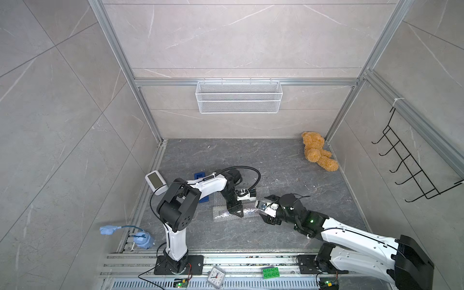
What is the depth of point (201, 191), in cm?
51.9
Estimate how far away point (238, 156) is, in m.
1.139
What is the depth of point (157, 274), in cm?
72.7
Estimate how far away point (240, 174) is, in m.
0.821
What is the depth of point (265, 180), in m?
1.026
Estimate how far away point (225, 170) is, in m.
0.694
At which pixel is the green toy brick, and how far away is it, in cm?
(272, 272), 70.1 cm
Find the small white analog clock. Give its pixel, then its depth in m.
(216, 276), 0.707 m
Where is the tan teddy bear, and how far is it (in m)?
(312, 154), 0.954 m
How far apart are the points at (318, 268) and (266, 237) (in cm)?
23.8
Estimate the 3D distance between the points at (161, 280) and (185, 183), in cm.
48.7
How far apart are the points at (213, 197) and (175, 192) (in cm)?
45.3
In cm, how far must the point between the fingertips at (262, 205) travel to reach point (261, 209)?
13.8
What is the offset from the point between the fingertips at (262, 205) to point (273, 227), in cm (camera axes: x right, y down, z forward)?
6.2, 11.9, 4.6
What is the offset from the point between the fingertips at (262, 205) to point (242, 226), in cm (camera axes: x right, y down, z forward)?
-8.7, 11.5, 4.7
